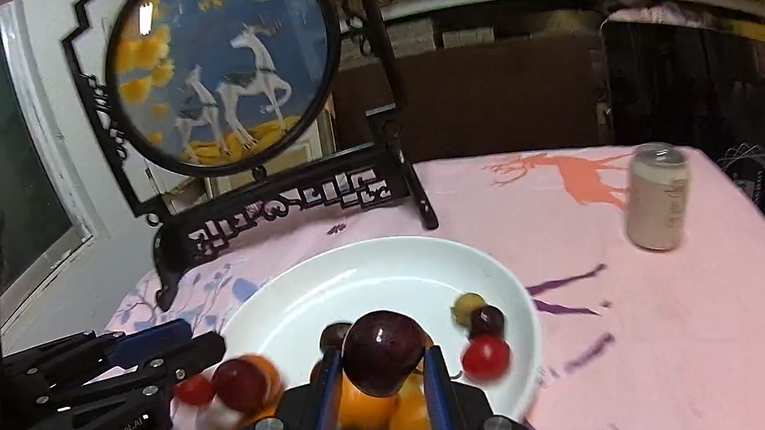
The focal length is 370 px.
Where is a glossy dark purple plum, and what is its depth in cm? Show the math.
Position in the image: (383, 359)
Edge pixels: (354, 385), (407, 316)
Apparent span = √((407 − 354)² + (385 − 316)²) = 87 px
Physical span ≈ 3.0 cm
Distance from the camera = focal length × physical span / apparent span = 370 × 3.0 / 87 = 12.8 cm
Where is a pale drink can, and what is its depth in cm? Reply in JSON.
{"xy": [660, 198], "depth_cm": 24.9}
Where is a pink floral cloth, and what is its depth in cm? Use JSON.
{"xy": [686, 383], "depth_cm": 17.2}
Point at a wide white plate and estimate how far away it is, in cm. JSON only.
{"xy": [389, 270], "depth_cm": 34.4}
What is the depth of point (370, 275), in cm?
34.8
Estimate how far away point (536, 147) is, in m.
0.984
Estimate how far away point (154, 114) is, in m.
0.365
